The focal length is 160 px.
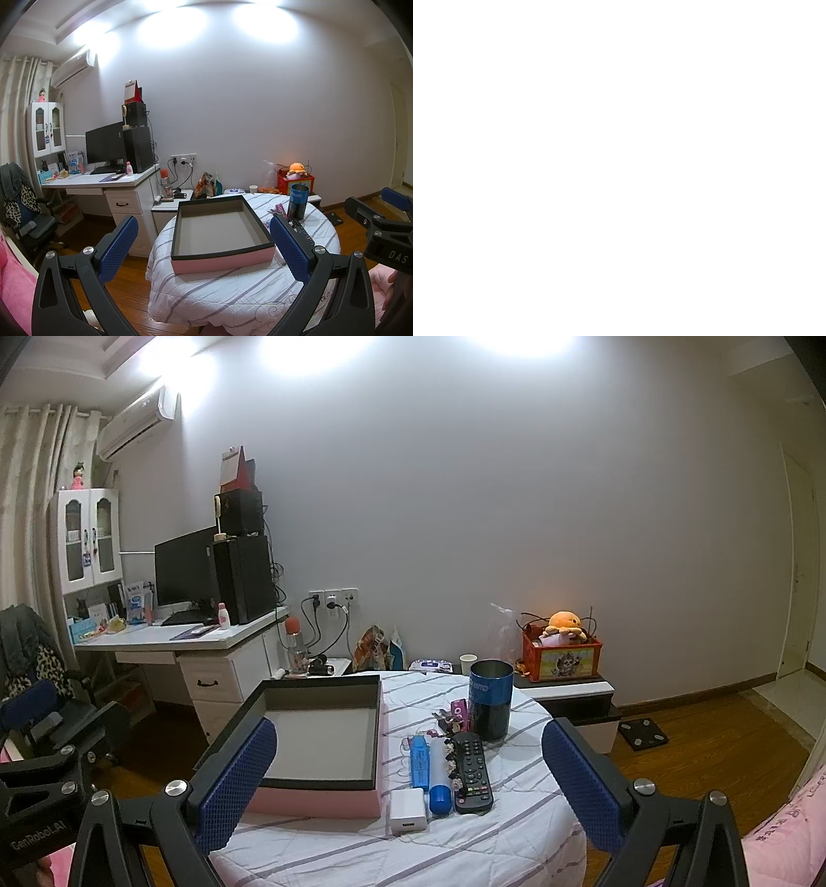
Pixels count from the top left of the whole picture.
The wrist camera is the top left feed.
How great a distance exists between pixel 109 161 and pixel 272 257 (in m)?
1.528

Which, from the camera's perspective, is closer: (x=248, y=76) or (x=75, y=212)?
(x=248, y=76)

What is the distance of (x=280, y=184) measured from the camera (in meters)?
1.334

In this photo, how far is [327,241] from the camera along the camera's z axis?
11.79 inches

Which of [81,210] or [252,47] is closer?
[252,47]

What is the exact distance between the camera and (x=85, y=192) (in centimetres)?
104.6

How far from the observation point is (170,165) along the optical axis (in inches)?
58.57

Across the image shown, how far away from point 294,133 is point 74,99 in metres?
2.598

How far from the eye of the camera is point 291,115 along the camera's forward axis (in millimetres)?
1257

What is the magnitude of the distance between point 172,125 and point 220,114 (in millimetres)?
442

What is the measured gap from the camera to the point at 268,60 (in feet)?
3.766

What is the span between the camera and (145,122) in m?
1.303

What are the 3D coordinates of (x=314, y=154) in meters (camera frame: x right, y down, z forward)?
(1.125, -0.155, 1.314)

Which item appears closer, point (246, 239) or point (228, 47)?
point (246, 239)

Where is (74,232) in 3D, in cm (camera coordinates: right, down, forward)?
(-165.1, 79.5, 143.7)

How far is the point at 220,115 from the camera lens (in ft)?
4.358

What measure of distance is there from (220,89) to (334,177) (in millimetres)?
1555
